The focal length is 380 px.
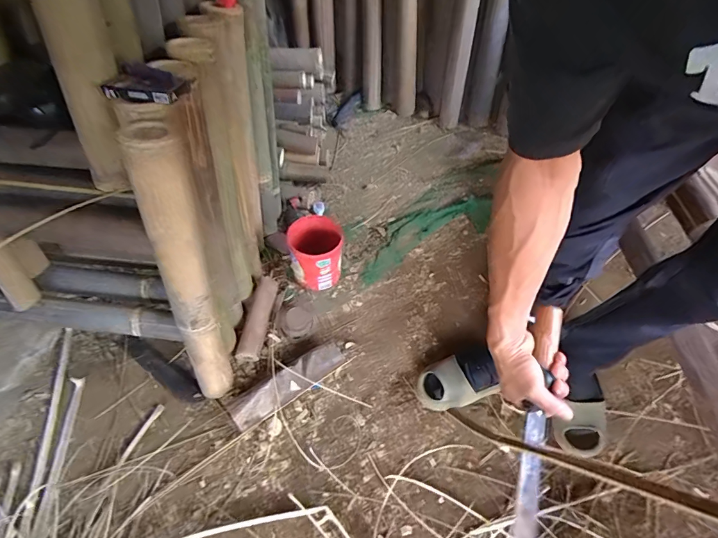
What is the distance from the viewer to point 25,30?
1.813ft

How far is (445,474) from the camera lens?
80.5cm

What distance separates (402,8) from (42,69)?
1.194 m

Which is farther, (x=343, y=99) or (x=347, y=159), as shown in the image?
(x=343, y=99)

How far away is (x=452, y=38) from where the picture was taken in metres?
1.344

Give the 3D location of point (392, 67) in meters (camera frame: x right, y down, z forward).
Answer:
(0.133, -0.795, 1.502)

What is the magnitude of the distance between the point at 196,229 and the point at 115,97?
8.01 inches

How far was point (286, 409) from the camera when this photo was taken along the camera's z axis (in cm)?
87.0

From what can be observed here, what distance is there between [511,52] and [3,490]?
70.61 inches

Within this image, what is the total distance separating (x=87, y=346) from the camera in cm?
95.6

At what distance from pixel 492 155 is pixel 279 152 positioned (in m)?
0.753

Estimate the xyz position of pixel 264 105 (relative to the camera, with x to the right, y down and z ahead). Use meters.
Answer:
(-0.235, -0.406, 0.948)

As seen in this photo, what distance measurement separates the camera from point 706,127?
1.499 ft

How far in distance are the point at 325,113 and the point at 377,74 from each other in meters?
0.261

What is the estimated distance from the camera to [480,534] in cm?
73.3

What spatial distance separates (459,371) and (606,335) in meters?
0.305

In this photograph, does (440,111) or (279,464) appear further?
(440,111)

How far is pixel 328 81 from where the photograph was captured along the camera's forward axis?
1517 millimetres

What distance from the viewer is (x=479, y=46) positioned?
1.326m

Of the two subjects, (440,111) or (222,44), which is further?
(440,111)

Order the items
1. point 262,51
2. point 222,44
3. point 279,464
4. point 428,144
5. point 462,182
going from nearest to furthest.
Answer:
point 222,44
point 279,464
point 262,51
point 462,182
point 428,144

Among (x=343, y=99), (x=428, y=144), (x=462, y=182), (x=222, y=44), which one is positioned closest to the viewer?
(x=222, y=44)

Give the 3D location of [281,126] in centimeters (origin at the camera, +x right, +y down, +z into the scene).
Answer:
(-24.5, -45.2, 120.8)
